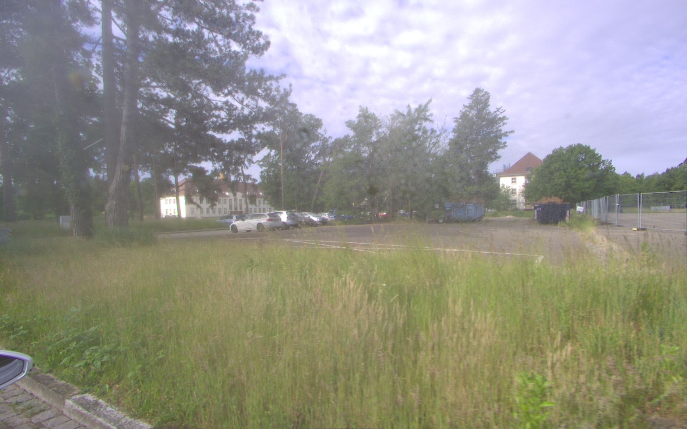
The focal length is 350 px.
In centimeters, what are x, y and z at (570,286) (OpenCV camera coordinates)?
(252, 70, 392)

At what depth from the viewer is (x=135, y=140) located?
15123mm

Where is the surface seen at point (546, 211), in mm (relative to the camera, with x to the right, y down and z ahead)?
(15659, -718, 27207)

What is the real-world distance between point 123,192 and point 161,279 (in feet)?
39.0

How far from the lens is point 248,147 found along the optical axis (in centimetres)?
1930

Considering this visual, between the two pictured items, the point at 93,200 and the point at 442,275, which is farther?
the point at 93,200

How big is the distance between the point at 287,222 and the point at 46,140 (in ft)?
85.3

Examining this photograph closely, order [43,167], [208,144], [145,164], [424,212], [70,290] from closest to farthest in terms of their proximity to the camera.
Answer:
1. [70,290]
2. [208,144]
3. [424,212]
4. [43,167]
5. [145,164]

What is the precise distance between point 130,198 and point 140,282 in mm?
12528

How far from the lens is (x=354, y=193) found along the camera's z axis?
30.3 m

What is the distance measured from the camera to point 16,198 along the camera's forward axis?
100 feet

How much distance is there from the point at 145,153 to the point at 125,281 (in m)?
78.4

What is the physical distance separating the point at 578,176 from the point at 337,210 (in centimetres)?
5443

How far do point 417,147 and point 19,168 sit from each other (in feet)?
105

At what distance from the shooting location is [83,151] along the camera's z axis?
14.6 metres

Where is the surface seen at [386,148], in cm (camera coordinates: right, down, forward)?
(381, -618, 3114)

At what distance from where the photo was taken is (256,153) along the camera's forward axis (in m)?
19.9

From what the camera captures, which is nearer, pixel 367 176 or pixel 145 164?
pixel 367 176

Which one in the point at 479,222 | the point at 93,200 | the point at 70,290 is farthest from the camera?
the point at 479,222

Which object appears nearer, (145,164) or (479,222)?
(479,222)

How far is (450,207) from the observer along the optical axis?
31.0 m

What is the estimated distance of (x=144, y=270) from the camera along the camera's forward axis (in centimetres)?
530

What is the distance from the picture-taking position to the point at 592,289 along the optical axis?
371cm
